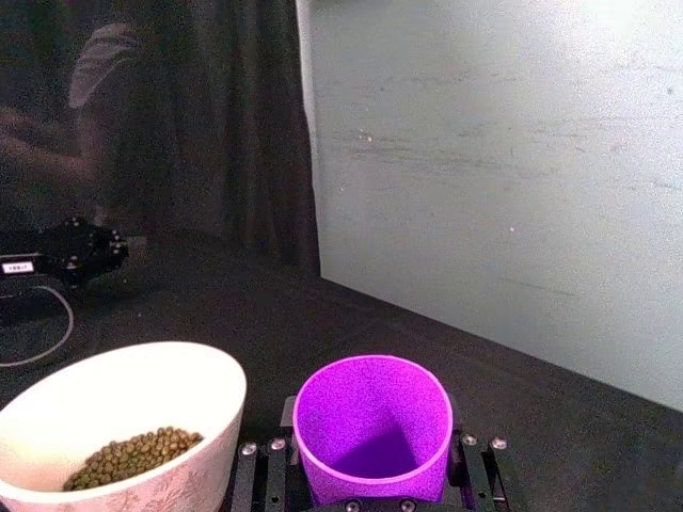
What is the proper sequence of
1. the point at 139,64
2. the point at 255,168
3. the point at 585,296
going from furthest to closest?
the point at 255,168 → the point at 139,64 → the point at 585,296

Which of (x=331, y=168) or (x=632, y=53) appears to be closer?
(x=632, y=53)

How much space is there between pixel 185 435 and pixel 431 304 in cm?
64.2

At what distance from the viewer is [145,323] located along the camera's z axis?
1.715 feet

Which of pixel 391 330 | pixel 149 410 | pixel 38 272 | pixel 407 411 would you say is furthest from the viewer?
pixel 391 330

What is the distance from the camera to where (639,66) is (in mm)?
518

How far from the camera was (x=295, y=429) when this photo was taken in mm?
131

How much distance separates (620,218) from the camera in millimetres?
578

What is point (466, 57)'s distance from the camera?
2.166ft

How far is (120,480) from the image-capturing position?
9.73 inches

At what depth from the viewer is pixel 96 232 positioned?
0.411m

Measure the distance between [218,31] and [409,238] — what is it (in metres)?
0.543

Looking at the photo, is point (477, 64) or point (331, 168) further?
point (331, 168)

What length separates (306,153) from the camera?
0.940 m

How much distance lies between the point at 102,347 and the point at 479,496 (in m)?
0.485

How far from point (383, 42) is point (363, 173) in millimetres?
249

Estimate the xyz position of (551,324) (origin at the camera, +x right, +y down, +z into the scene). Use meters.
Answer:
(0.348, 0.113, 0.692)

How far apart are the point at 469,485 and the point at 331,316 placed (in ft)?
1.279

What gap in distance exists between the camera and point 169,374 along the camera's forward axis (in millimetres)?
288

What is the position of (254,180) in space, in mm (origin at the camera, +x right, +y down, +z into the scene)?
(-185, -163, 900)

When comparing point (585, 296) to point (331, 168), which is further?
point (331, 168)

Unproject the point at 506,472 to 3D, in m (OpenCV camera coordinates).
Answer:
(0.048, 0.062, 0.120)

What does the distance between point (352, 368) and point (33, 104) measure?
0.798m
